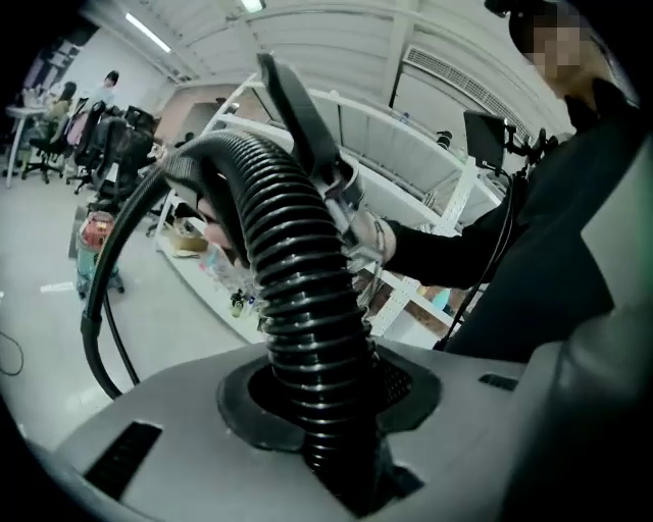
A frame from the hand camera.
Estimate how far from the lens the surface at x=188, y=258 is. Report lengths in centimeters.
The camera is 114.3 cm from the surface at x=188, y=258.

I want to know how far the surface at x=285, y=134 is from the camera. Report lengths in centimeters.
Approximately 82.1 cm.

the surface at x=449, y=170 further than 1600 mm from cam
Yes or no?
No.

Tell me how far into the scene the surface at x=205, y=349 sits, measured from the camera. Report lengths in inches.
30.4 in from the camera.

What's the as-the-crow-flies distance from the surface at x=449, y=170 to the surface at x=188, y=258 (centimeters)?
Approximately 221.1 cm.

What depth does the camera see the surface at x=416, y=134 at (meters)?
Maybe 0.715 m.

